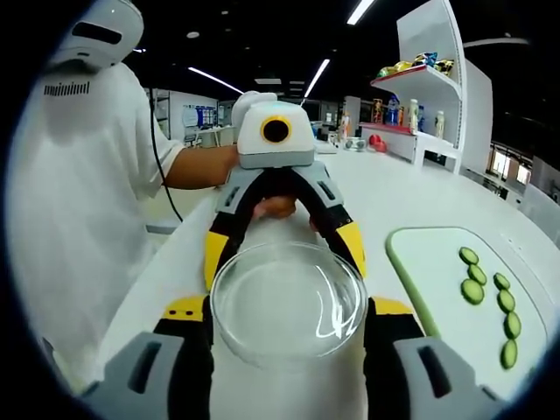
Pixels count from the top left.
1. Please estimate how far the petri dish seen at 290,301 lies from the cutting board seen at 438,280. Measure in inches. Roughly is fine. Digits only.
6
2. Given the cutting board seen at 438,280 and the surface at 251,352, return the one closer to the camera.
surface at 251,352
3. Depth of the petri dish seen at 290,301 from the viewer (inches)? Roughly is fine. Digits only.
5
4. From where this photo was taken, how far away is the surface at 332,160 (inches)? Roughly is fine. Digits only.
23
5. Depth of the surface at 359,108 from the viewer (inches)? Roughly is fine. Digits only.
231
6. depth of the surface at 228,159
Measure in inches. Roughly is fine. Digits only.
11
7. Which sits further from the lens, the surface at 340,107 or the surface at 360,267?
surface at 340,107
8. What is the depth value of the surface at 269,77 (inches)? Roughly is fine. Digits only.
195
